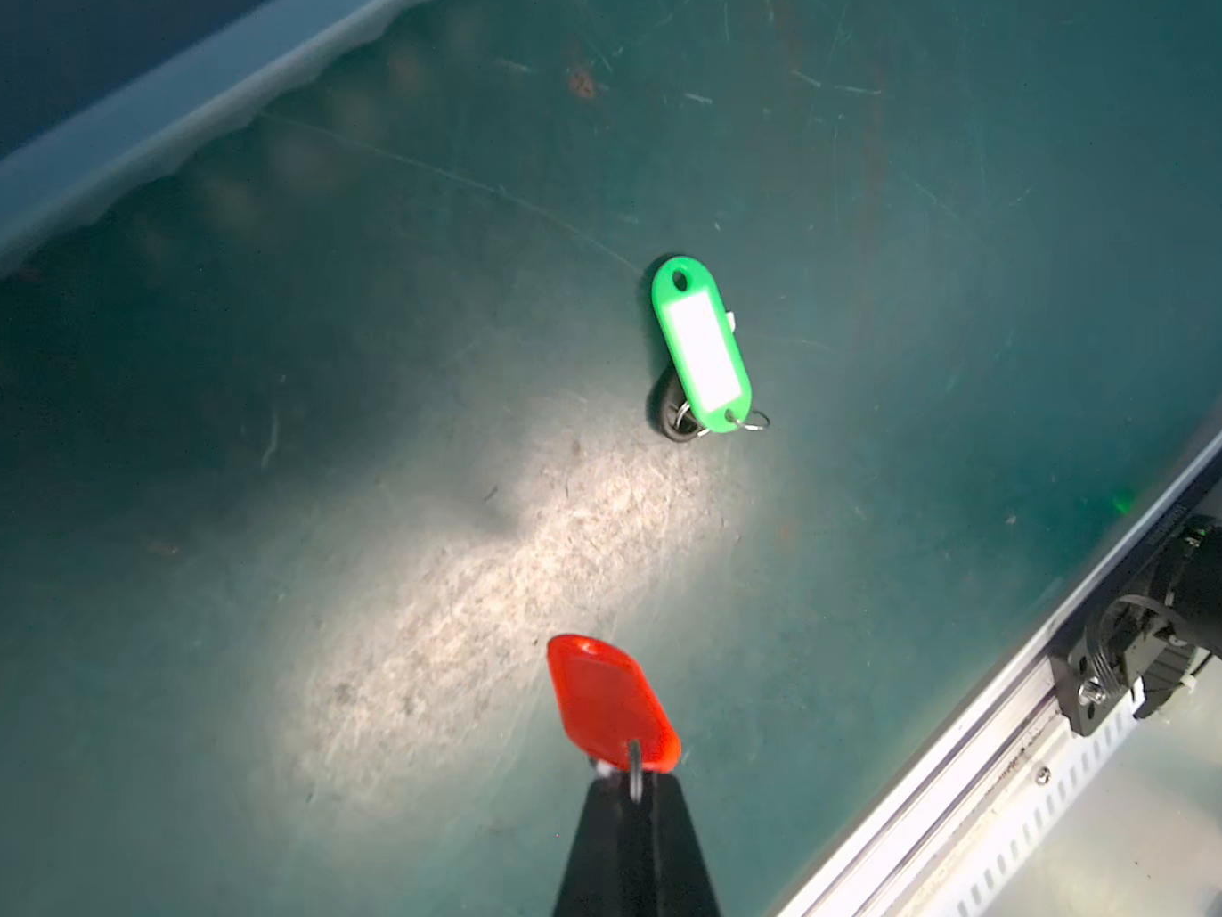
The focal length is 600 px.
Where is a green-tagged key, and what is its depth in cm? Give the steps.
Location: (684, 290)
Edges: (671, 259), (733, 431)
Apparent size = √((733 − 671)² + (431 − 259)²) = 183 px
True size ≈ 5.1 cm
Depth = focal length × true size ÷ apparent size = 600 × 5.1 ÷ 183 = 16.7 cm
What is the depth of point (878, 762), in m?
0.267
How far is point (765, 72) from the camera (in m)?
0.172
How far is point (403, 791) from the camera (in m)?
0.169
